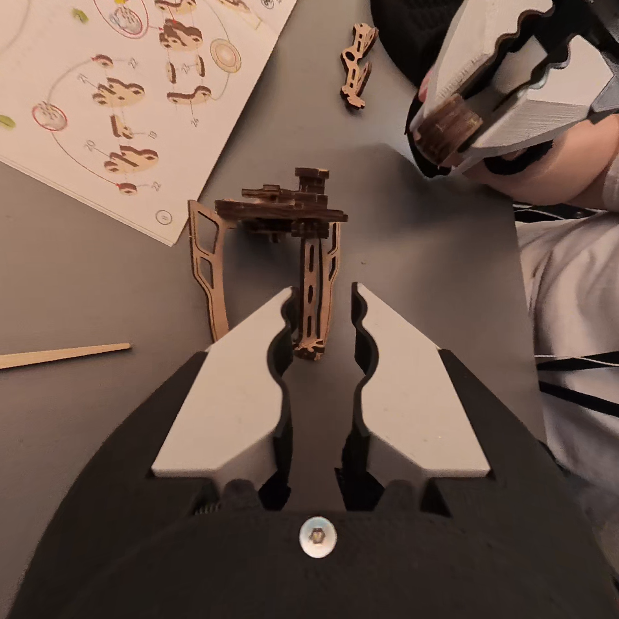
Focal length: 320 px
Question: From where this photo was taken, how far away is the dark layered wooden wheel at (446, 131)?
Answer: Around 8.9 cm.

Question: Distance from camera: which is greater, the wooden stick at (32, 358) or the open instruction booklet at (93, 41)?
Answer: The open instruction booklet.

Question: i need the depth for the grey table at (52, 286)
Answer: Around 12.2 cm.

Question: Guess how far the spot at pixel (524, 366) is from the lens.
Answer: Around 30.7 cm.

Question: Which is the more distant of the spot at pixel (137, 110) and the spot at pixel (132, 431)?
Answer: The spot at pixel (137, 110).

